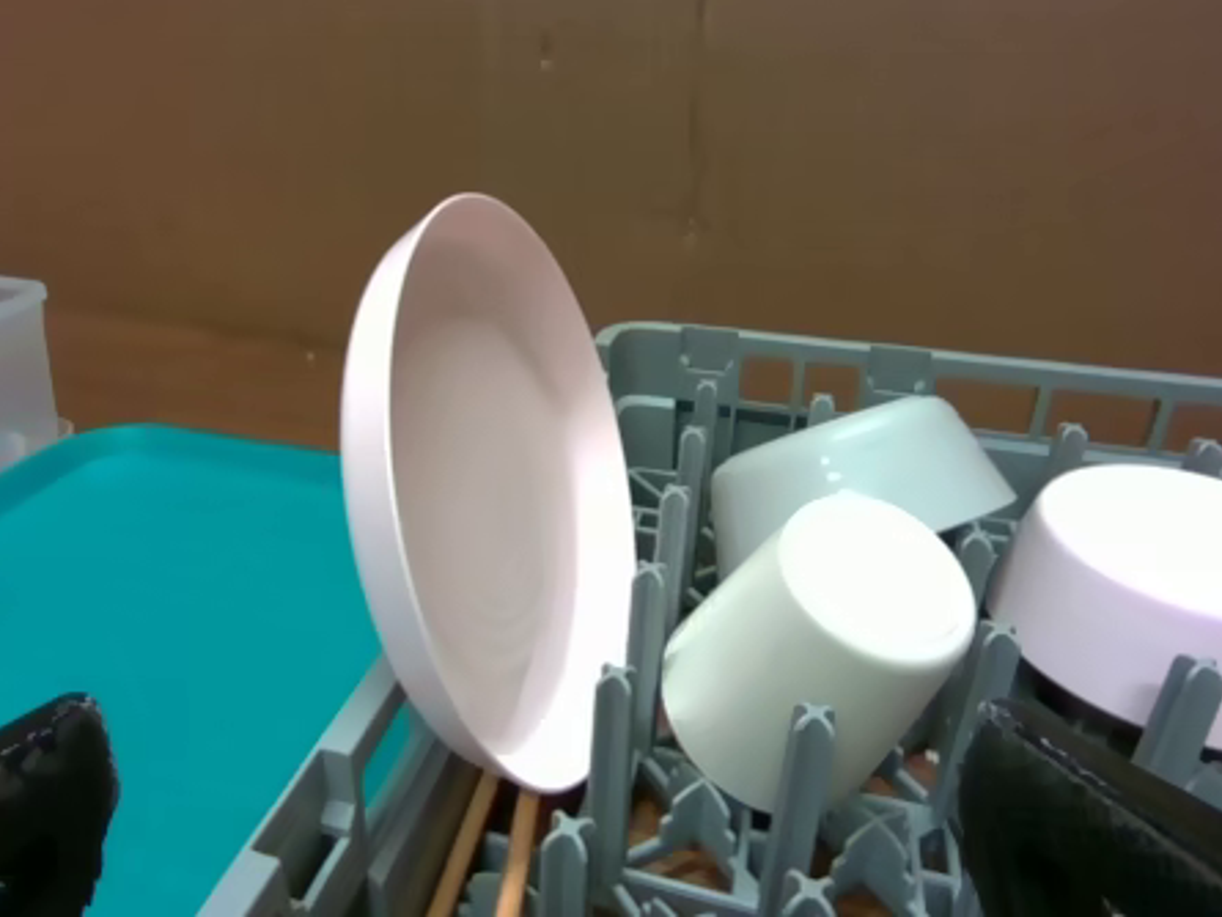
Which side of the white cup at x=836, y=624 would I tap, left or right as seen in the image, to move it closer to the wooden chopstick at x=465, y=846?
right

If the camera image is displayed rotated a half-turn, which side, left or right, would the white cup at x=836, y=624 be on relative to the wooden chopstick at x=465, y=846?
left

